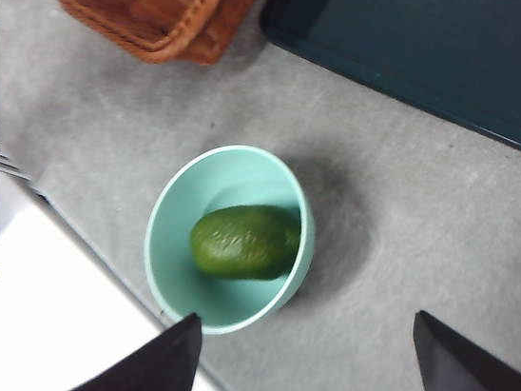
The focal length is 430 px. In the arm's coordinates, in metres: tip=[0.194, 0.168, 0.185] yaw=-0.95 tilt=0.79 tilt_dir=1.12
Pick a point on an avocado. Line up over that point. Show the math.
Avocado: at (245, 242)
Spot straight below the gripper: (420, 343)
Offset right in the picture ~ -0.090 m
Offset up in the picture ~ 0.058 m
Picture right, in the arm's axes = (cos(yaw), sin(yaw)) = (cos(-0.95), sin(-0.95)) = (0.582, -0.813)
Picture up, in the arm's axes = (-sin(yaw), cos(yaw)) = (0.813, 0.582)
Move = offset right * picture right + offset up * picture up = -0.090 * (0.582, -0.813) + 0.058 * (0.813, 0.582) = (-0.005, 0.107) m
Goal = tip + move = (0.194, 0.168) + (-0.005, 0.107) = (0.189, 0.275) m
Distance to move = sqrt((-0.005)**2 + 0.107**2) = 0.107 m
Already lined up (within 0.02 m)? 0.107 >= 0.02, so no
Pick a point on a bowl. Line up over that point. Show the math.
Bowl: at (174, 268)
Spot straight below the gripper: (420, 343)
Offset right in the picture ~ -0.152 m
Offset up in the picture ~ 0.049 m
Picture right, in the arm's axes = (cos(yaw), sin(yaw)) = (cos(-0.95), sin(-0.95)) = (0.582, -0.813)
Picture up, in the arm's axes = (-sin(yaw), cos(yaw)) = (0.813, 0.582)
Move = offset right * picture right + offset up * picture up = -0.152 * (0.582, -0.813) + 0.049 * (0.813, 0.582) = (-0.049, 0.152) m
Goal = tip + move = (0.194, 0.168) + (-0.049, 0.152) = (0.145, 0.320) m
Distance to move = sqrt((-0.049)**2 + 0.152**2) = 0.160 m
Already lined up (within 0.02 m)? 0.160 >= 0.02, so no
